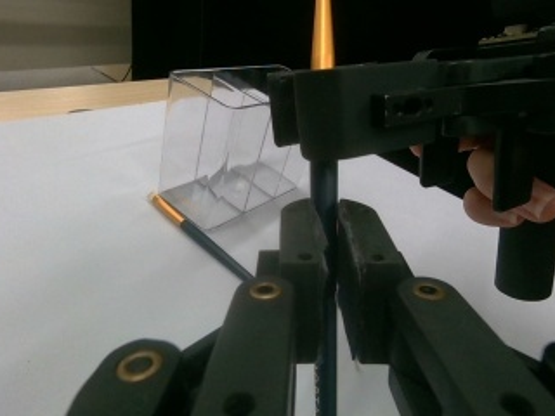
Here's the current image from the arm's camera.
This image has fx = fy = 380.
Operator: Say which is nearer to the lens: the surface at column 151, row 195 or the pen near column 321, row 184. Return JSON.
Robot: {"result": "pen near column 321, row 184"}
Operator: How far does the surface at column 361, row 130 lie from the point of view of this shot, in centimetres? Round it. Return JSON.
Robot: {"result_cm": 9}
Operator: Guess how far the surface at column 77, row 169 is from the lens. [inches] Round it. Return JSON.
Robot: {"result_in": 12}
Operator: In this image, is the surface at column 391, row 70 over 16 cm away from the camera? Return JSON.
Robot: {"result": false}
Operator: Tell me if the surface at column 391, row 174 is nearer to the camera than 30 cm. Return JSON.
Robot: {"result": false}
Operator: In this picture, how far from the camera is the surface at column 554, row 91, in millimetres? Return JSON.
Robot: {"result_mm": 96}
